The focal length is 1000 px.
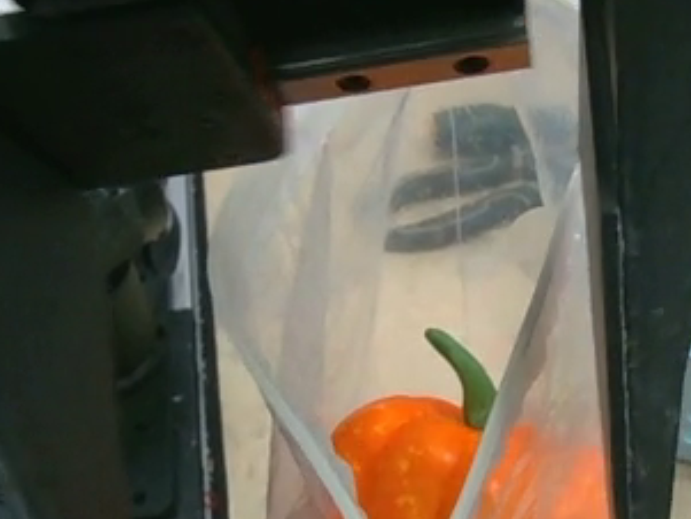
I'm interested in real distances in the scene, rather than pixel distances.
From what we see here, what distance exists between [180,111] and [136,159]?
17 millimetres

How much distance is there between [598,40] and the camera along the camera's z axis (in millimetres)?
108

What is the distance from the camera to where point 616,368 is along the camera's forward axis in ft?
0.402

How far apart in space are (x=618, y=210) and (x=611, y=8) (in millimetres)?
23

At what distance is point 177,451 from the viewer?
465 millimetres

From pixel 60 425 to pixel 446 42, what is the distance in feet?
0.262

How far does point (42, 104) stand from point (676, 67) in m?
0.089

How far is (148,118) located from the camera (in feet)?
0.506

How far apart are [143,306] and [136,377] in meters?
0.036

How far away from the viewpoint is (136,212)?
0.417 metres

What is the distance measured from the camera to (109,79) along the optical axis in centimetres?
14.4

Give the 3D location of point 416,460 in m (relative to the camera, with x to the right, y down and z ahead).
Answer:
(0.013, 0.035, 0.172)

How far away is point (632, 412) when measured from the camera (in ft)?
0.406

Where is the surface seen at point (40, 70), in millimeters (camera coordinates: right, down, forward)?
(-40, -25, 141)

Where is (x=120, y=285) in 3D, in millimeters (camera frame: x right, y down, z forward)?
(-100, 13, 456)

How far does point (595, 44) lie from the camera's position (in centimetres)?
10.9

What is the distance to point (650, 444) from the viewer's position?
126 millimetres
